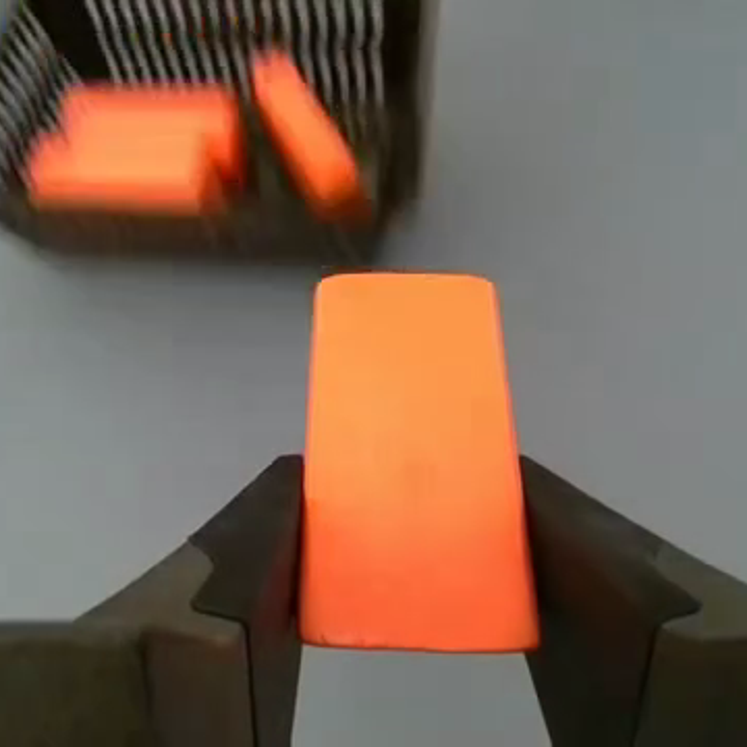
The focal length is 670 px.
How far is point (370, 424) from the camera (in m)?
0.095
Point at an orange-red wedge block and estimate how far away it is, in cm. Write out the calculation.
Location: (413, 526)
Endpoints: (306, 462), (517, 462)
Apparent span = 517 − 306 = 211 px
Actual span ≈ 2.9 cm
Distance = focal length × actual span / apparent span = 670 × 2.9 / 211 = 9.2 cm
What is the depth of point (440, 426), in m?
0.095
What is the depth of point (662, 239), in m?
0.239
